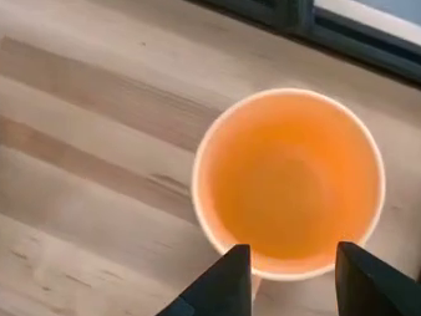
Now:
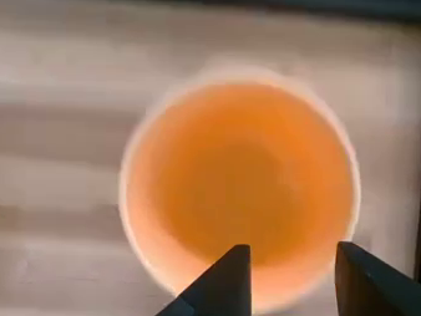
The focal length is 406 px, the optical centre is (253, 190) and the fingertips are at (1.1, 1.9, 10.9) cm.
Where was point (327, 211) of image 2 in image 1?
[346, 225]
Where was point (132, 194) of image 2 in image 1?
[202, 173]
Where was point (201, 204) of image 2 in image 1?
[243, 196]
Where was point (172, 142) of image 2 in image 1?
[242, 135]
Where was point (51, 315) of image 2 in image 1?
[88, 252]
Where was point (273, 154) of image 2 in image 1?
[316, 170]
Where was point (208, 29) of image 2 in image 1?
[293, 58]
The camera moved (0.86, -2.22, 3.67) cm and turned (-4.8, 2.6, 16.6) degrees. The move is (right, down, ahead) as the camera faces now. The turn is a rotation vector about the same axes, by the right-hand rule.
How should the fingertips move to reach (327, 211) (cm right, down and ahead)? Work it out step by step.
Match in image 1: (346, 225)
Lens distortion: small
With the camera's turn undone = (346, 225) rotated by (4.8, -2.6, -16.6) degrees = (328, 166)
Disparity in y = 166 - 211 = -45 px
Pixels from centre = 166 - 190 = -24 px
Depth = (focal length * move down - pixels from centre * move ahead) / disparity = (406 * (-2.22) - (-24) * 3.67) / (-45) = (-901.32 - (-88.08)) / (-45) = -813.24 / (-45) = 18.1 cm
Right of the camera = (x - centre x) * depth / focal length = (327 - 253) * 18.1 / 406 = 3.3 cm
Down from the camera = (y - centre y) * depth / focal length = (211 - 190) * 18.1 / 406 = 0.9 cm
From the fingertips = (right, down, depth) - fingertips = (3.3, 0.9, 18.1) - (1.1, 1.9, 10.9) = (2.2, -1.0, 7.2) cm
Between the fingers? no
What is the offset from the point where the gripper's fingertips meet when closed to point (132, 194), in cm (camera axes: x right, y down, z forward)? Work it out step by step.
Match in image 1: (202, 173)
Lens distortion: small
With the camera's turn undone = (202, 173) rotated by (4.8, -2.6, -16.6) degrees = (175, 157)
Disparity in x = 175 - 132 = 43 px
Pixels from centre = 175 - 253 = -78 px
Depth = (focal length * move right - pixels from centre * move ahead) / disparity = (406 * 0.86 - (-78) * 3.67) / 43 = (349.16 - (-286.26)) / 43 = 635.42 / 43 = 14.8 cm
Right of the camera = (x - centre x) * depth / focal length = (132 - 253) * 14.8 / 406 = -4.4 cm
Down from the camera = (y - centre y) * depth / focal length = (194 - 190) * 14.8 / 406 = 0.1 cm
From the fingertips = (right, down, depth) - fingertips = (-4.4, 0.1, 14.8) - (1.1, 1.9, 10.9) = (-5.5, -1.8, 3.9) cm
Between the fingers? no
